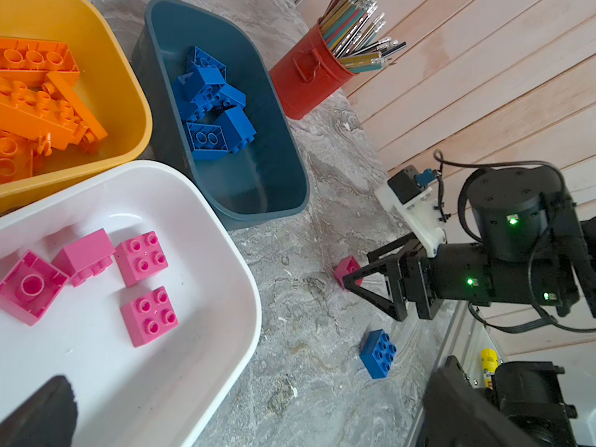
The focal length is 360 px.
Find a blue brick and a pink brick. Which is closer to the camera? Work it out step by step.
Blue brick: pixel (378, 353), depth ~ 43.6 cm
Pink brick: pixel (26, 293), depth ~ 22.7 cm
Depths: 22.7 < 43.6
Answer: pink brick
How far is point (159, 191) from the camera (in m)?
0.296
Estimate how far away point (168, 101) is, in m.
0.321
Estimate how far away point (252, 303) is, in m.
0.291
